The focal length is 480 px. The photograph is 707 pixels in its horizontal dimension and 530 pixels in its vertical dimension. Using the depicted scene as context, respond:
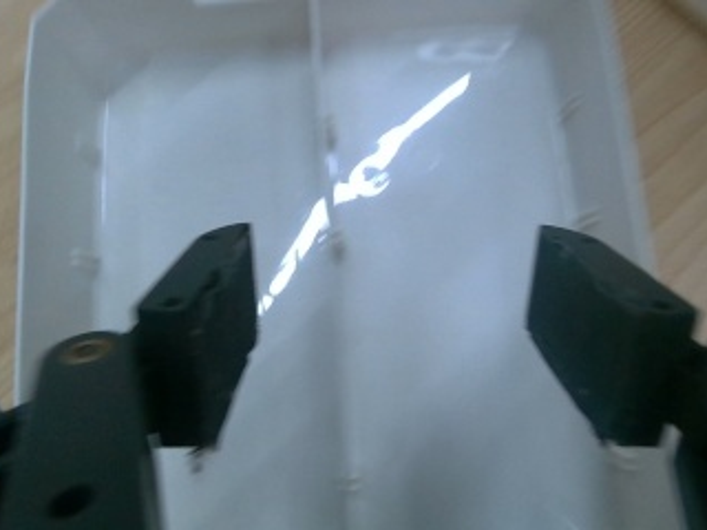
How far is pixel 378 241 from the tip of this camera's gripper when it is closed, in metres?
0.050

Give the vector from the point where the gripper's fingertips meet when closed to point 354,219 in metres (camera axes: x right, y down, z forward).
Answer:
(-0.012, -0.017, 0.050)

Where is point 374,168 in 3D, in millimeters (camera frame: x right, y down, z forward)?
(7, -33, 163)

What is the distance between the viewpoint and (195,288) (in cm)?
7.8

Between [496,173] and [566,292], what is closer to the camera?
[566,292]

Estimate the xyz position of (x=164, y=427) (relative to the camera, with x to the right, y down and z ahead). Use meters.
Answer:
(-0.031, 0.027, 0.079)

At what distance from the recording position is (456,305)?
0.510ft

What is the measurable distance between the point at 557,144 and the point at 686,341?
0.106 m

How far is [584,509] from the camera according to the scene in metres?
0.145

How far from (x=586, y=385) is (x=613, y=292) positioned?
1.9cm

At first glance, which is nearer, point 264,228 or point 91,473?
point 91,473

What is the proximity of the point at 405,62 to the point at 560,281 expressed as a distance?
0.356ft

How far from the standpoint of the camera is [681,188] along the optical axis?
157 mm

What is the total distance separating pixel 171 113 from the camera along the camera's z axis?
16.9 centimetres

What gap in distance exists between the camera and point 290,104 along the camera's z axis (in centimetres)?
16.8

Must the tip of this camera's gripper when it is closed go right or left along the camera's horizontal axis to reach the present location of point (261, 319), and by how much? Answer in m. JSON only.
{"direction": "left", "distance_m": 0.042}

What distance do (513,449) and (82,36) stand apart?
197mm

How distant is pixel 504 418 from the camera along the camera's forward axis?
150 mm

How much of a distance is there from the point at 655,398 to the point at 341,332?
0.314 ft

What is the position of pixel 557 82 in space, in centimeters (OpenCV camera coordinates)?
(7.1, -6.4, 16.5)

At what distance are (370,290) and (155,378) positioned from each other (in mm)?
90

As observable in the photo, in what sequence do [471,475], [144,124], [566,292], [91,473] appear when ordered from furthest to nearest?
[144,124]
[471,475]
[566,292]
[91,473]

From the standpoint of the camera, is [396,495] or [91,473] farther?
[396,495]

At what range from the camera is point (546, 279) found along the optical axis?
3.82 inches

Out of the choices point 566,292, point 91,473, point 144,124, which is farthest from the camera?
point 144,124

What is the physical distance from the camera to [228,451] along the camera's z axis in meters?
0.152

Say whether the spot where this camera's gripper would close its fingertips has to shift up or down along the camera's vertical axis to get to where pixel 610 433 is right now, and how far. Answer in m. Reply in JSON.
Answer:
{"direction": "down", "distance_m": 0.026}
